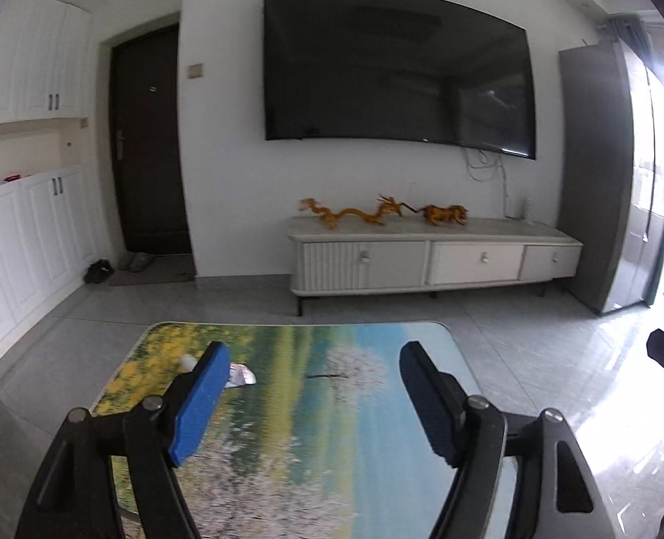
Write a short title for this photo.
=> Robot gripper in a tiled living room
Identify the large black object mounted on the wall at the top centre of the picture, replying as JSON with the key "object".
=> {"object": "television"}
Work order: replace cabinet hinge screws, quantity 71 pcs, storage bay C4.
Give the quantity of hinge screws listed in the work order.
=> 71 pcs
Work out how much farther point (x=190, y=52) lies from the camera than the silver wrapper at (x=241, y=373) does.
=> 26.8in
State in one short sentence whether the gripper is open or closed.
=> The gripper is open.
